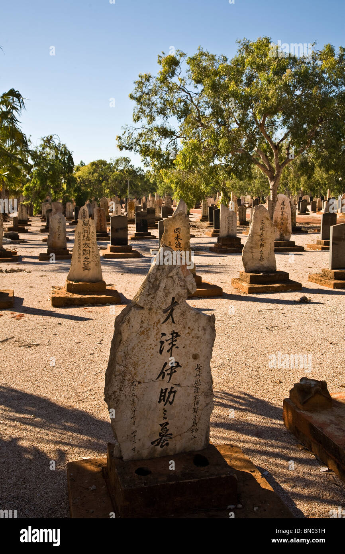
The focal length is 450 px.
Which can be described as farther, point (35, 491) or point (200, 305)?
point (200, 305)

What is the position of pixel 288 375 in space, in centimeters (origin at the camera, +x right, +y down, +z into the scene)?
(137, 117, 530)

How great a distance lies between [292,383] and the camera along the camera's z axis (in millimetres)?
5109

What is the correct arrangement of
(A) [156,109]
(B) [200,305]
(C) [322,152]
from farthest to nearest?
(A) [156,109] → (C) [322,152] → (B) [200,305]

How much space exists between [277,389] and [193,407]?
206cm

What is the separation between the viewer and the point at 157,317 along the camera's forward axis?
3.02 m

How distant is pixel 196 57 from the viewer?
21.8 metres

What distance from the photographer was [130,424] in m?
3.04

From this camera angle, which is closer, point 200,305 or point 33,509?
point 33,509

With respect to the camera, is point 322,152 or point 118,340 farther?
point 322,152

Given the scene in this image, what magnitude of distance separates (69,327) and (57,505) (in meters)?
4.33

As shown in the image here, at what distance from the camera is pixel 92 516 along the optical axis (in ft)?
9.02

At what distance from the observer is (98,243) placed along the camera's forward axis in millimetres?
20203

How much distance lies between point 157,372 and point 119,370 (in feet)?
0.91

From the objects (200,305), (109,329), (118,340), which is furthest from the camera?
(200,305)

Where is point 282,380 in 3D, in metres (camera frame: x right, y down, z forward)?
(1.27, 1.20, 5.18)

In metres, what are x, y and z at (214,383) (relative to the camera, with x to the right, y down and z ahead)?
(0.48, 1.21, 5.10)

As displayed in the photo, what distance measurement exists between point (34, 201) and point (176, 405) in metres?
29.6

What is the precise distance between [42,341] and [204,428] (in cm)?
389

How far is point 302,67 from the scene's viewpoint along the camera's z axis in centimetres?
1894

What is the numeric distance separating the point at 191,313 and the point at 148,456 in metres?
1.04

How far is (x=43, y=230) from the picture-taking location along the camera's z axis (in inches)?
993

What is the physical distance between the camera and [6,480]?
3.34 metres
